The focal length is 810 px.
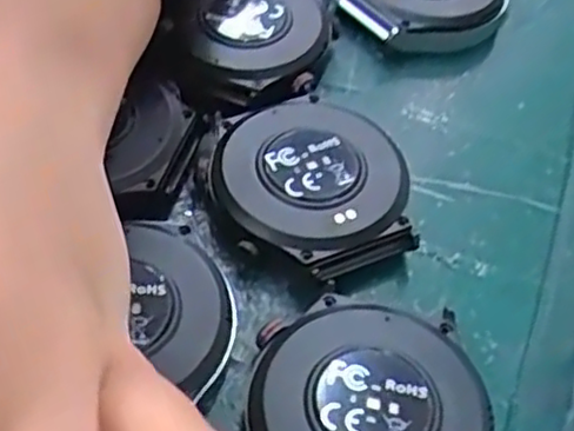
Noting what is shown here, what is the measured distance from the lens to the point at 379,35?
21.9 cm

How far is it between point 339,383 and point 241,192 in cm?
4.8

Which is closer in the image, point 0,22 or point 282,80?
point 0,22

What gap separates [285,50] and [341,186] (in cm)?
4.7

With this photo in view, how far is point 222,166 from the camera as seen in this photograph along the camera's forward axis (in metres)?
0.179

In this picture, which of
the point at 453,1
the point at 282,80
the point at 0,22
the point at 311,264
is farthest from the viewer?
the point at 453,1

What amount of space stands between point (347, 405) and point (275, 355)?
16mm

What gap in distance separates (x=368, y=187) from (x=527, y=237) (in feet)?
0.126

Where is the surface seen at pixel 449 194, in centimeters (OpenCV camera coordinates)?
(3.8, -0.5, 19.0)

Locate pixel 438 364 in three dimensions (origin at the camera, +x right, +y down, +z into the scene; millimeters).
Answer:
(28, 27, 150)

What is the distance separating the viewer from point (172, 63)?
19.7 centimetres

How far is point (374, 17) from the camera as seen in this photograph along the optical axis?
0.220m

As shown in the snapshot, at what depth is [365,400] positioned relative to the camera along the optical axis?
0.144m

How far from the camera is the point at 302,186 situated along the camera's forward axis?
0.175m

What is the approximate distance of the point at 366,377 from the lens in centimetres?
14.6

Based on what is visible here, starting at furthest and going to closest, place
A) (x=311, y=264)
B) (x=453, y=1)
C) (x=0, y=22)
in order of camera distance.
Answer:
(x=453, y=1), (x=311, y=264), (x=0, y=22)

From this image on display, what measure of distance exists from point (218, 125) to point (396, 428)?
0.271ft

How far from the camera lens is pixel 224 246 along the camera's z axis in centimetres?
17.5

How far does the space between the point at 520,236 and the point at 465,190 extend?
0.016 m

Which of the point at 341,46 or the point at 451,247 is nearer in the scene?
the point at 451,247

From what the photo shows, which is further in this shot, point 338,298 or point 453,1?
point 453,1

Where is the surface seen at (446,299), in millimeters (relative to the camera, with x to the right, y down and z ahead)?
(34, 18, 175)

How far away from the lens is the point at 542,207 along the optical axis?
189mm
